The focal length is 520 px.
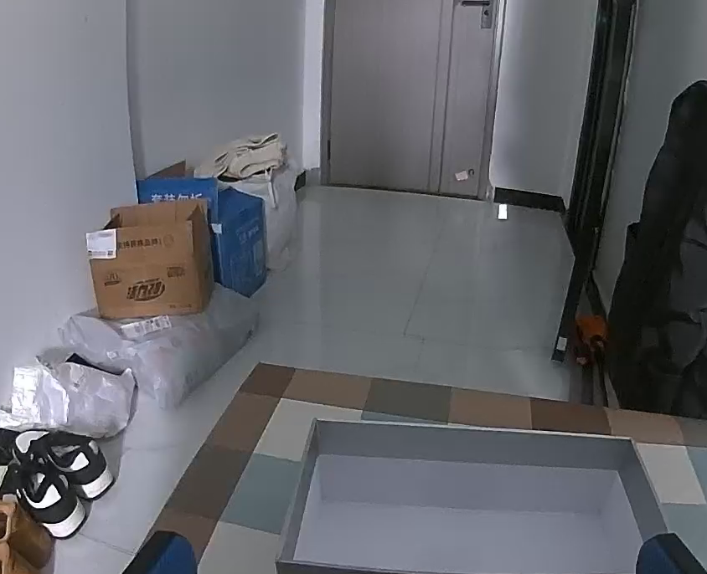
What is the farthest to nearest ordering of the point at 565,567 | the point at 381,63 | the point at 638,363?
the point at 381,63
the point at 638,363
the point at 565,567

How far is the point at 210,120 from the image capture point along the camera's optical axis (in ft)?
5.44

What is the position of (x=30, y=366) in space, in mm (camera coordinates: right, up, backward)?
(-662, -124, -898)

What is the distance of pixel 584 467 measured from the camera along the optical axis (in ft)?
0.84

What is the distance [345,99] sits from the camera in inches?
97.19

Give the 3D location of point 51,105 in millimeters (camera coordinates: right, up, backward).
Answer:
(-649, 422, -931)

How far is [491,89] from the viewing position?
226.2 cm

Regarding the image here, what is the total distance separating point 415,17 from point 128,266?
1.85 m

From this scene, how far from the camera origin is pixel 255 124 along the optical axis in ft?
6.57

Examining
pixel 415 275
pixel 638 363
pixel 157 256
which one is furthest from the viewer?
pixel 415 275

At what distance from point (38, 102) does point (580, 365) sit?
136.8cm

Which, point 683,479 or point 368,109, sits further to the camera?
point 368,109

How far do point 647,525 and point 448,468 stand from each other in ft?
0.37

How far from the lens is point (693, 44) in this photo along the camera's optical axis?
2.584 feet

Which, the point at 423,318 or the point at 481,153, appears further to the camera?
the point at 481,153

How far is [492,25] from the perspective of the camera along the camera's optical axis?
7.019ft

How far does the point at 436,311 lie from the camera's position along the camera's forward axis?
4.676 feet

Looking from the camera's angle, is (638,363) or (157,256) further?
(157,256)

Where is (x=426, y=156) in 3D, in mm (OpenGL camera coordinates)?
(344, 651, -2486)

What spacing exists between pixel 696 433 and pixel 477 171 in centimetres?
224.7

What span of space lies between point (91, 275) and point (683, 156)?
1.12 m

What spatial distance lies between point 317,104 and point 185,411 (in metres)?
1.87

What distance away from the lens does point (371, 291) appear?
152.8 centimetres
